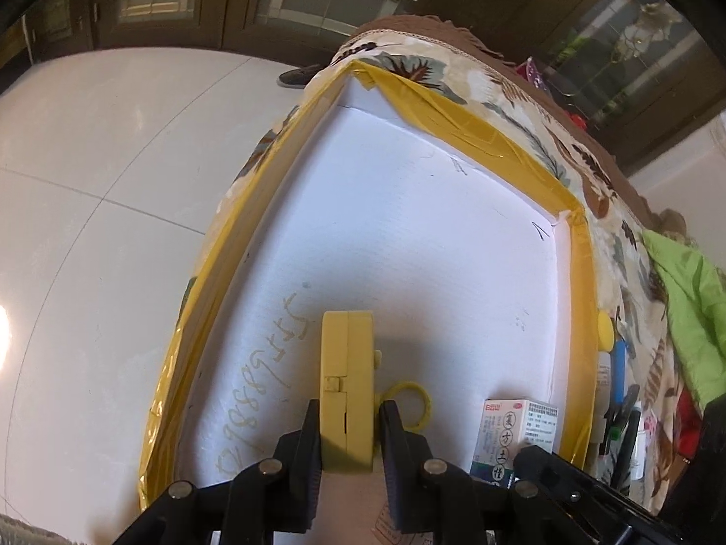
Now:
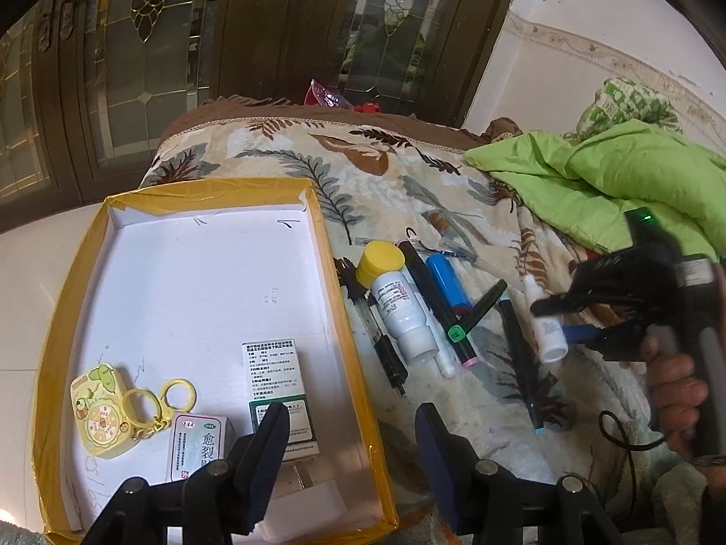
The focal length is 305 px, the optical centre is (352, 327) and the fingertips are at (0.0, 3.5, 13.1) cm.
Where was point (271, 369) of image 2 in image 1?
[538, 438]
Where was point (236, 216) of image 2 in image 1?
[494, 187]
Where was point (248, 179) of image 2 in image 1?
[530, 159]
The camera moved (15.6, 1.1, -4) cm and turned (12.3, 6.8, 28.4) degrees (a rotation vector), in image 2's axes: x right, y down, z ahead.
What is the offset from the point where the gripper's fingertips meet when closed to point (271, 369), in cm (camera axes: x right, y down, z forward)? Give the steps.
Same point in image 1: (538, 438)
Lens distortion: too large to triangulate
Estimated depth ≈ 17.5 cm
Right of the camera ≈ -4.8 cm
Down from the camera ≈ 2.5 cm
From the fingertips = (right, down, depth) − fingertips = (-4.8, 2.5, 17.5) − (0.0, 3.5, 13.1) = (-4.8, -1.0, 4.4) cm
Between the fingers? no
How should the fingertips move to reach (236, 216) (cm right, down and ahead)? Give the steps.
Same point in image 1: (494, 187)
Lens distortion: too large to triangulate
Estimated depth ≈ 28.6 cm
Right of the camera ≈ -12.1 cm
Down from the camera ≈ -11.6 cm
From the fingertips = (right, down, depth) − fingertips = (-12.1, -11.6, 28.6) − (0.0, 3.5, 13.1) = (-12.1, -15.1, 15.5) cm
Between the fingers? no
